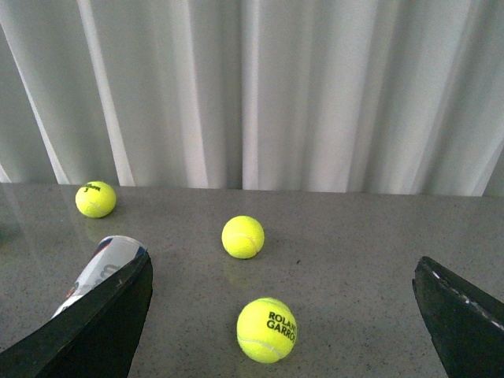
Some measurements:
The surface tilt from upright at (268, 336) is 40 degrees.
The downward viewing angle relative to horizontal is 29 degrees.
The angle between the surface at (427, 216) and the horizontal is 0 degrees.
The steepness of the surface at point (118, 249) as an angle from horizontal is 11 degrees.
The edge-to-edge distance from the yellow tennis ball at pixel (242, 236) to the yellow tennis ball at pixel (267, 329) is 124 mm.
